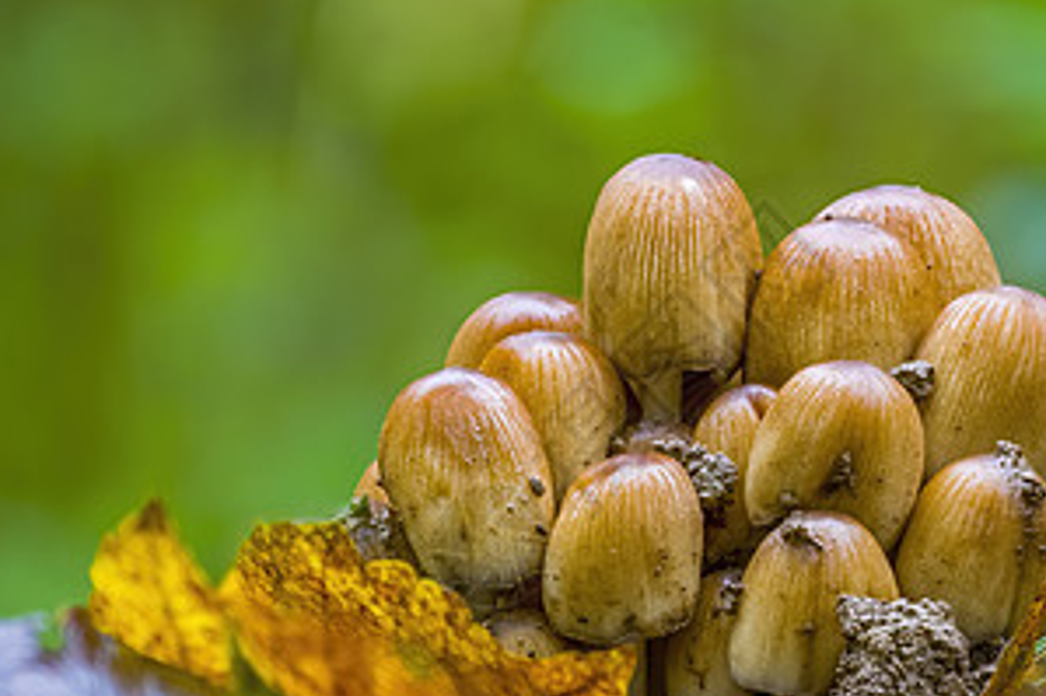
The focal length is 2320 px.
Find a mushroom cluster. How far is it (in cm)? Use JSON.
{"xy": [757, 442], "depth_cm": 25.3}
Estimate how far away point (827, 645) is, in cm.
24.6
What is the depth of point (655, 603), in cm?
24.7
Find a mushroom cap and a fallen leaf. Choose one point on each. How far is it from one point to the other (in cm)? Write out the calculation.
Mushroom cap: pixel (669, 274), depth ≈ 25.8 cm
Fallen leaf: pixel (365, 645), depth ≈ 20.9 cm
Gap in the image plane ≈ 4.6 cm
Depth gap = 25.8 - 20.9 = 4.9 cm
Total distance = sqrt(gap in the image plane^2 + depth gap^2) = sqrt(4.6^2 + 4.9^2) = 6.7 cm
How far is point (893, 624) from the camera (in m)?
0.243
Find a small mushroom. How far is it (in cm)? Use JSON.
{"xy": [627, 561], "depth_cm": 24.5}
